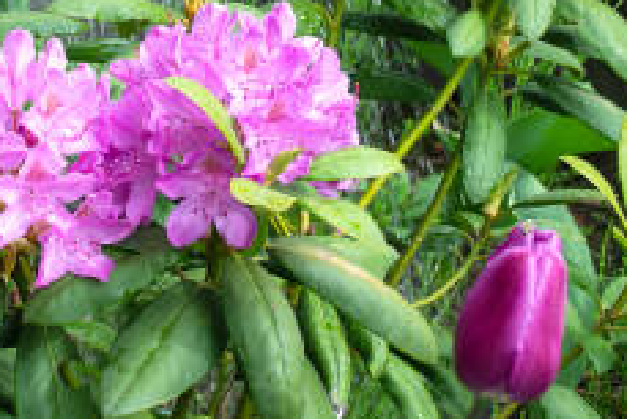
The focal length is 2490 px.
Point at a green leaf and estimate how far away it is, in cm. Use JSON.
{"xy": [264, 340], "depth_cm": 125.7}
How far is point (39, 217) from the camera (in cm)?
124.1
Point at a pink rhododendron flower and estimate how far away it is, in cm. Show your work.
Pixel: (253, 97)
Endpoints: (110, 187), (329, 50)
Size in the image = √((329 − 110)² + (187 − 50)²) = 258 px
Physical size ≈ 13.0 cm
Distance from the camera = focal length × physical size / size in the image = 2490 × 13.0 / 258 = 125.5 cm
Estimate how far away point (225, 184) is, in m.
1.256
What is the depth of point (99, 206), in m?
1.280
